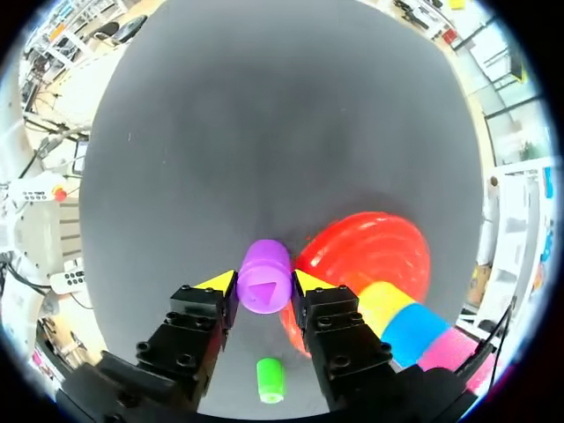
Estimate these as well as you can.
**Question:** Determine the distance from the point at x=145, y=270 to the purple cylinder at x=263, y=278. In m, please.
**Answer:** It's about 0.143 meters.

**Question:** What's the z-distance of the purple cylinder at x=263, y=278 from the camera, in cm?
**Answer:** Depth: 8.4 centimeters.

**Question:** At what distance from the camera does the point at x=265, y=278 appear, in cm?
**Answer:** Looks like 8.4 centimeters.

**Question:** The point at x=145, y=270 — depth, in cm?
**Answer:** Approximately 15.0 centimeters.

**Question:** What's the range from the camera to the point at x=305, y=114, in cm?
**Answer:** The camera is 15.3 centimeters from the point at x=305, y=114.

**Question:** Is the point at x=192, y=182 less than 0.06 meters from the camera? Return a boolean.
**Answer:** False

